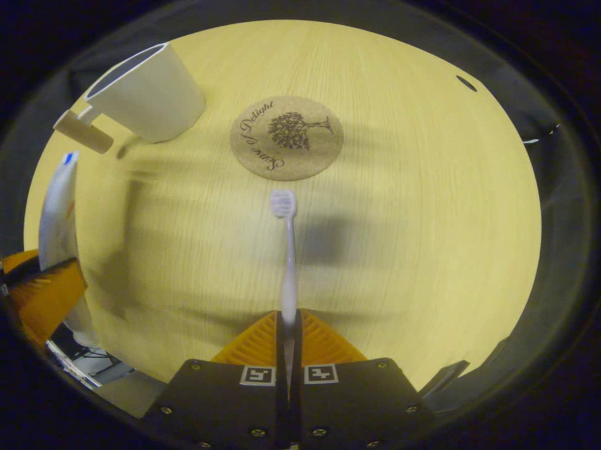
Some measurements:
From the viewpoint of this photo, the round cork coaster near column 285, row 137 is 151 mm away.
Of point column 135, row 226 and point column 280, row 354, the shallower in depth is point column 280, row 354.
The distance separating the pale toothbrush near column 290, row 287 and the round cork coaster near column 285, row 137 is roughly 134 mm.
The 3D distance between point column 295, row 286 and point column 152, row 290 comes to 134 mm.
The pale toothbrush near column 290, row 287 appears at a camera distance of 140 mm.
